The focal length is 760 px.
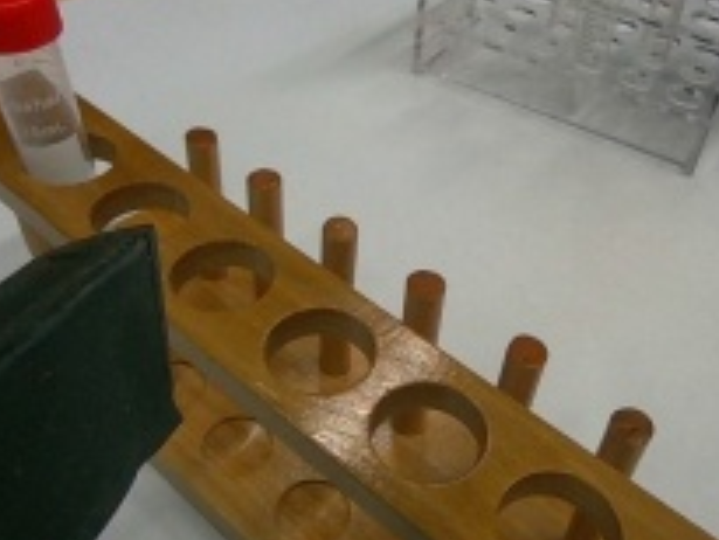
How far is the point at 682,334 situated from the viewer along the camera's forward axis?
0.906ft

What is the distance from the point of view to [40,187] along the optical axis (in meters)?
0.196

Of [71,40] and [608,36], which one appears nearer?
[608,36]

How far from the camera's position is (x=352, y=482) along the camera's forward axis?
144 mm

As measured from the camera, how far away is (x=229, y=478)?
0.220 metres

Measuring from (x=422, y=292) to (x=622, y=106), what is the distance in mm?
213

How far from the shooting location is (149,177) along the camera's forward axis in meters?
0.201

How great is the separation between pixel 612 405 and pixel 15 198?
7.48 inches

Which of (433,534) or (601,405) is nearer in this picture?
(433,534)

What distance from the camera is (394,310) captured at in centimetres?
28.4

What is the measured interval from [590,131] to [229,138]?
17.4 cm

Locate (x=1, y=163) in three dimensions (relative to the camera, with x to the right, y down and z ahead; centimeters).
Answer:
(-8.9, -2.7, 20.3)

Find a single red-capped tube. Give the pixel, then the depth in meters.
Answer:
(22, 71), 0.177 meters

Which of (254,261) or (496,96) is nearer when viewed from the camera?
(254,261)

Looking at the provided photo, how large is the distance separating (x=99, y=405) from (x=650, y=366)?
0.228 m

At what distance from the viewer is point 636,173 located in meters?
0.345

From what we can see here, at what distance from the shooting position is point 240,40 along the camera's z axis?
417 mm

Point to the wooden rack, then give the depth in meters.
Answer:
[422, 454], 0.225 meters

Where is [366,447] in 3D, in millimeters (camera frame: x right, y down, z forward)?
(2, 33, 146)
